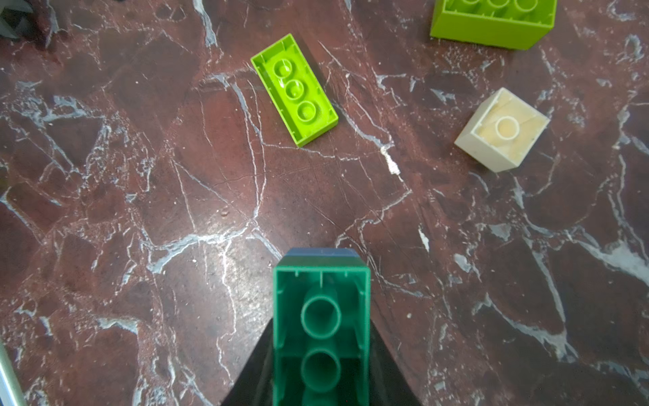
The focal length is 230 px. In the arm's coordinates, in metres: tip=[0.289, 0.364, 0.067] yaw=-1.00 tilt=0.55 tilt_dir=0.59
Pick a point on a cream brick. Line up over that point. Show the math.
Cream brick: pixel (502, 129)
Going straight down, the gripper lands at: (320, 329)
Error right in the image ~ 0.104 m
Error up in the image ~ 0.092 m
Image right, in the arm's axes = (cos(yaw), sin(yaw)) = (cos(-1.00), sin(-1.00)) = (0.540, -0.841)
Image up, in the arm's axes = (-sin(yaw), cos(yaw)) = (0.841, 0.540)
Move = error right * image right + error up * image up = 0.104 * (0.540, -0.841) + 0.092 * (0.841, 0.540) = (0.134, -0.038) m
New position = tip + move = (0.289, 0.364) + (0.134, -0.038) = (0.423, 0.326) m
Length of the move = sqrt(0.134**2 + (-0.038)**2) = 0.139 m
Lined up before moving (within 0.02 m)? 0.139 >= 0.02, so no
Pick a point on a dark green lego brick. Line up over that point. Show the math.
Dark green lego brick: pixel (321, 281)
Going straight down, the gripper lands at: (320, 329)
Error right in the image ~ 0.000 m
Error up in the image ~ 0.022 m
Image right, in the arm's axes = (cos(yaw), sin(yaw)) = (cos(-1.00), sin(-1.00)) = (0.540, -0.841)
Image up, in the arm's axes = (-sin(yaw), cos(yaw)) = (0.841, 0.540)
Move = error right * image right + error up * image up = 0.000 * (0.540, -0.841) + 0.022 * (0.841, 0.540) = (0.019, 0.012) m
New position = tip + move = (0.289, 0.364) + (0.019, 0.012) = (0.308, 0.376) m
Length of the move = sqrt(0.019**2 + 0.012**2) = 0.022 m
Lined up before moving (within 0.02 m)? 0.022 >= 0.02, so no
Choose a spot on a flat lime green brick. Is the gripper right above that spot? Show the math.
Flat lime green brick: pixel (295, 90)
Going straight down, the gripper lands at: (320, 329)
Error right in the image ~ -0.019 m
Error up in the image ~ 0.125 m
Image right, in the arm's axes = (cos(yaw), sin(yaw)) = (cos(-1.00), sin(-1.00)) = (0.540, -0.841)
Image up, in the arm's axes = (-sin(yaw), cos(yaw)) = (0.841, 0.540)
Move = error right * image right + error up * image up = -0.019 * (0.540, -0.841) + 0.125 * (0.841, 0.540) = (0.095, 0.083) m
New position = tip + move = (0.289, 0.364) + (0.095, 0.083) = (0.384, 0.447) m
Length of the move = sqrt(0.095**2 + 0.083**2) = 0.126 m
Lined up (within 0.02 m)? 0.126 >= 0.02, so no
